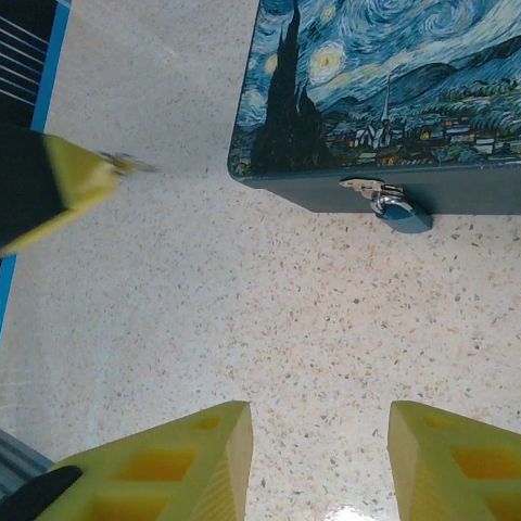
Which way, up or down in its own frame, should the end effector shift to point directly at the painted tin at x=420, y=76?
It's up.
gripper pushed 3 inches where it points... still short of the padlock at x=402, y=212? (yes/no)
yes
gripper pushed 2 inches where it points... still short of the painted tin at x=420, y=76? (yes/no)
yes
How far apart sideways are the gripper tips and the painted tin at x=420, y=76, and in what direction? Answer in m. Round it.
Best guess: 0.04 metres right.
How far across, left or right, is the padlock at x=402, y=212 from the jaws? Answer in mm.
46 millimetres right, roughly.
